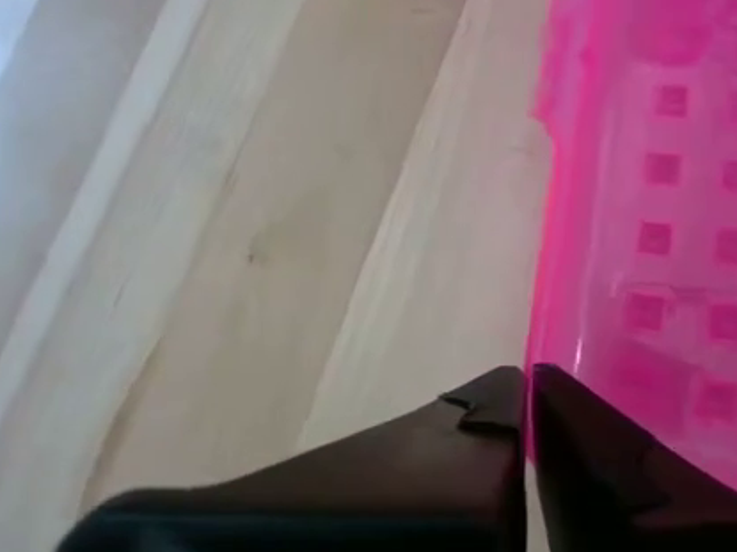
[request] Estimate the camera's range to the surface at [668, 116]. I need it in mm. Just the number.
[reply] 127
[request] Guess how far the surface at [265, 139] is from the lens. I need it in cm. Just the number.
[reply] 16.6
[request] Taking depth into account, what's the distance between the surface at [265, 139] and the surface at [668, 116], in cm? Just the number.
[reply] 10.5
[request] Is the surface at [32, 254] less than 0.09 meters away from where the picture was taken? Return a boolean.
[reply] False
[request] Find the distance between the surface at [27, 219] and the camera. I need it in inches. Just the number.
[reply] 7.2
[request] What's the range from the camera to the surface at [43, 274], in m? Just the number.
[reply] 0.177
